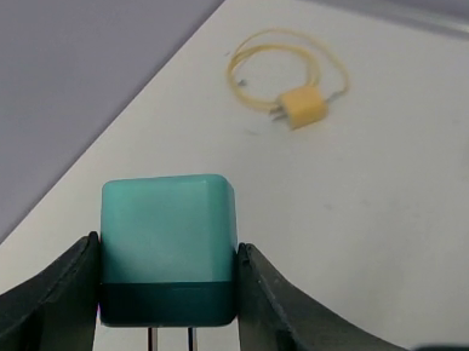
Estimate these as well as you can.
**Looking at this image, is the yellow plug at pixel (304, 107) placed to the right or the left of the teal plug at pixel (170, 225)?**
right

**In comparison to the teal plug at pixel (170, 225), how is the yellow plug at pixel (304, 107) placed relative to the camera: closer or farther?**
farther

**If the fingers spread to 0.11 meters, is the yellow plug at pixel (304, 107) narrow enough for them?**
yes

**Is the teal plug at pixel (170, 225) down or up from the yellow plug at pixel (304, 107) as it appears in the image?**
down

